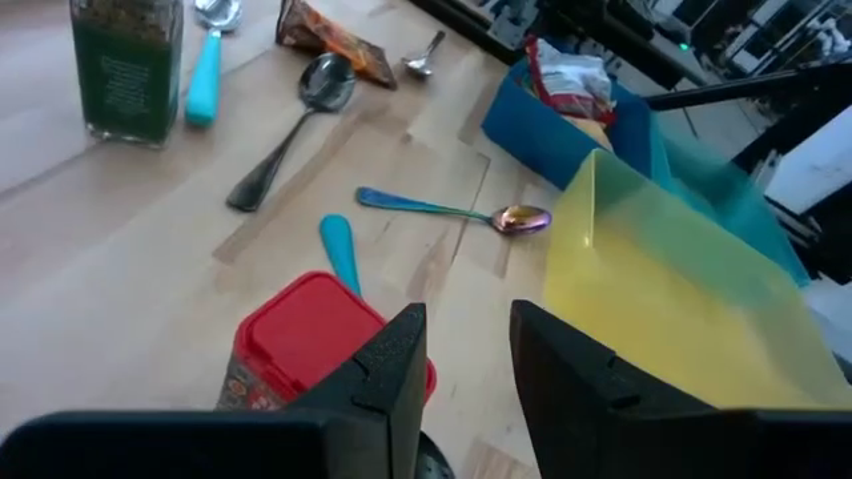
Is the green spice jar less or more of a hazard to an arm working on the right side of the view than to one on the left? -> less
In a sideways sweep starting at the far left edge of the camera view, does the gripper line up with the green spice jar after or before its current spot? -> before
